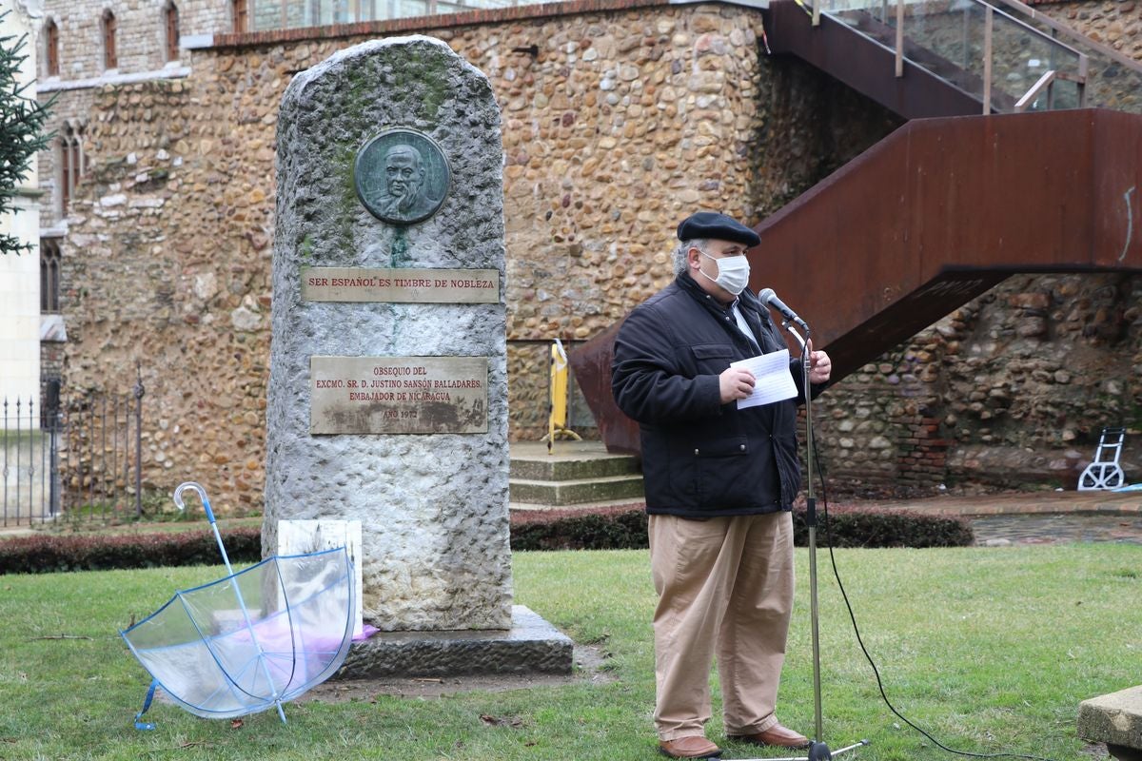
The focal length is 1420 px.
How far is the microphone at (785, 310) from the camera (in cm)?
475.4
